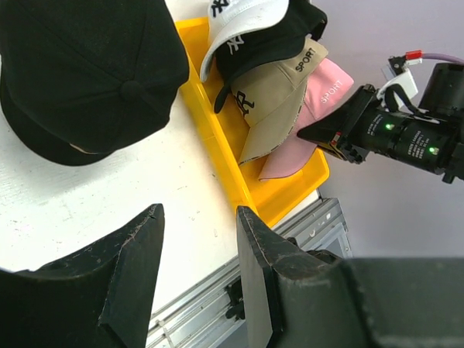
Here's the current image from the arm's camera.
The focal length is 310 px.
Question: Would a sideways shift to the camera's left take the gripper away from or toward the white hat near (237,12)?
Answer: away from

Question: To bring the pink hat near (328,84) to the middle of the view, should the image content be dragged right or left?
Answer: left

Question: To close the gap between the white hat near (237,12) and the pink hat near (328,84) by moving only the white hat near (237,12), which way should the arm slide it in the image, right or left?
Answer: right

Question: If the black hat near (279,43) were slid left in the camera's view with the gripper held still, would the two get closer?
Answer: yes

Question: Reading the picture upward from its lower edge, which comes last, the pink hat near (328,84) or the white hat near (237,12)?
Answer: the white hat

